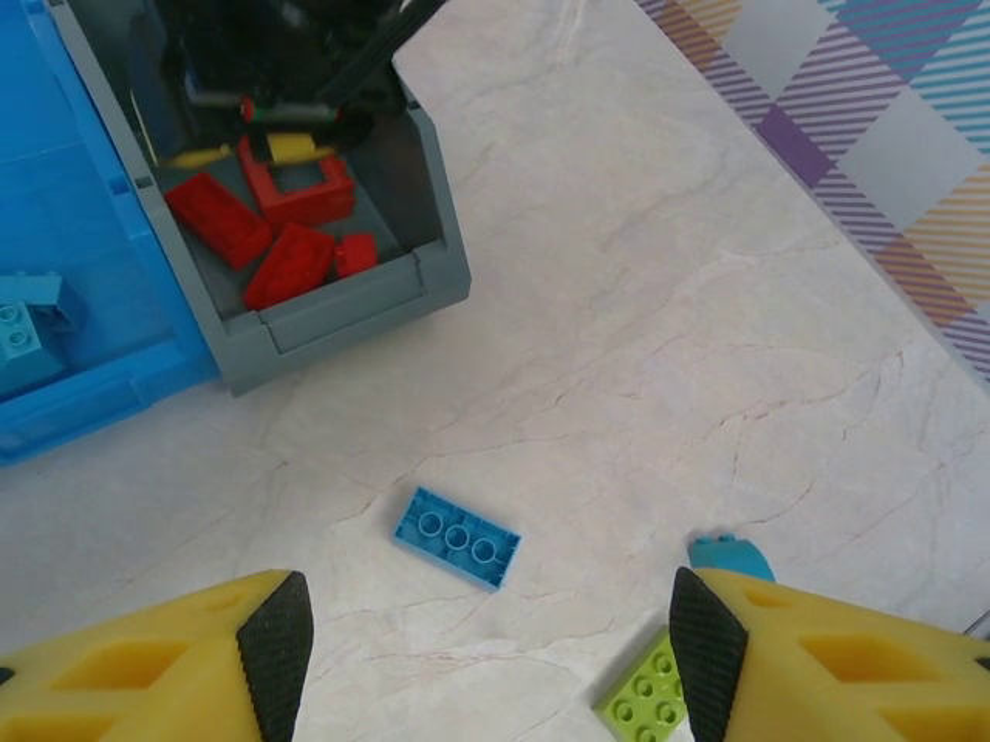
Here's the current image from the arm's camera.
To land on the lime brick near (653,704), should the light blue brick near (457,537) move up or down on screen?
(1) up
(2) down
2
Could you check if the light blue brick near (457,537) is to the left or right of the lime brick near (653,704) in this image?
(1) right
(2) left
2
